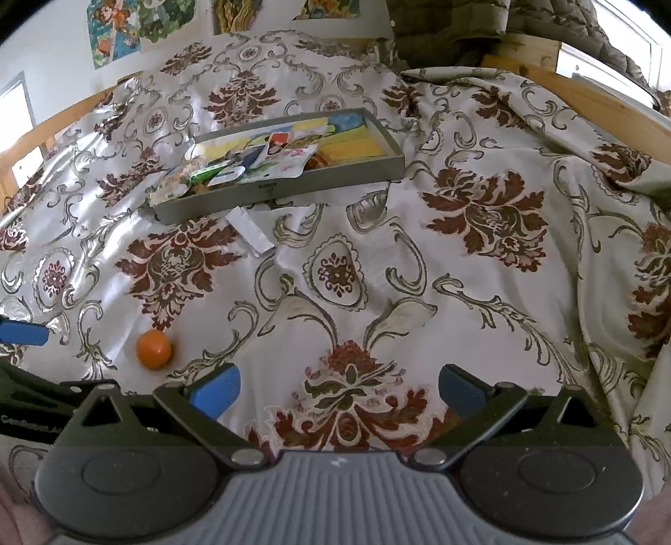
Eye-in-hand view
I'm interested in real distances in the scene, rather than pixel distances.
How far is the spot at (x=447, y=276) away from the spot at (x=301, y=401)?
approx 6.8 inches
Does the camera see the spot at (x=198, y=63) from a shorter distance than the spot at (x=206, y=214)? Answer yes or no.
No
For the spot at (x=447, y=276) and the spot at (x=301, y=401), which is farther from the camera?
It's the spot at (x=447, y=276).
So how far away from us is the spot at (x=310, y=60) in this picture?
It's roughly 23.0 inches from the lens.
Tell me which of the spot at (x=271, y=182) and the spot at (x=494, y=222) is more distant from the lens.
I'd go with the spot at (x=271, y=182).
